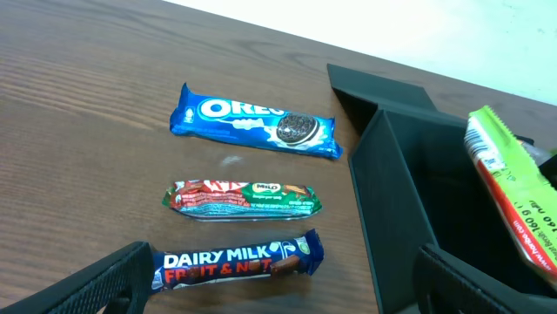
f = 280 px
Tell me the distance between the camera and the spot at pixel x=324, y=121. Roughly is fine. Roughly 31 cm
How far are the spot at pixel x=71, y=77 and the spot at pixel x=93, y=20 from each other? Roughly is fine. Roughly 15 cm
Estimate the real-world distance between the spot at pixel x=210, y=112 and the spot at pixel x=182, y=294. Roughly is fine. Roughly 17 cm
Which one is closer up, the spot at pixel x=71, y=77 or the spot at pixel x=93, y=20? The spot at pixel x=71, y=77
I'd like the distance from the camera to the spot at pixel x=394, y=112. Roughly is fine. Roughly 29 cm
how far the spot at pixel x=394, y=112 from the spot at pixel x=365, y=167
Roughly is fine. Roughly 6 cm
The spot at pixel x=365, y=167 closer than 60 cm to the lens? Reply YES or NO. YES
